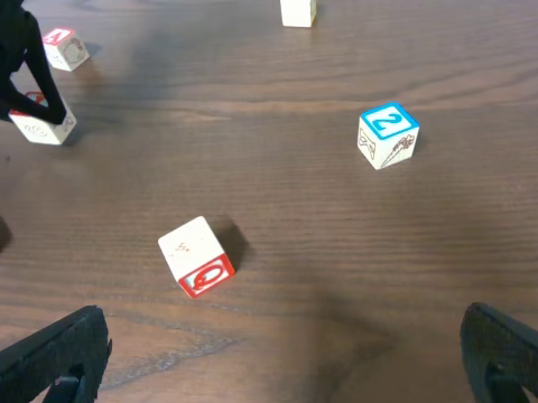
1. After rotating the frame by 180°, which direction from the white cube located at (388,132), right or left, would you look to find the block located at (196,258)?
Right
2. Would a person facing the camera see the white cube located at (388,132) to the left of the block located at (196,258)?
Yes
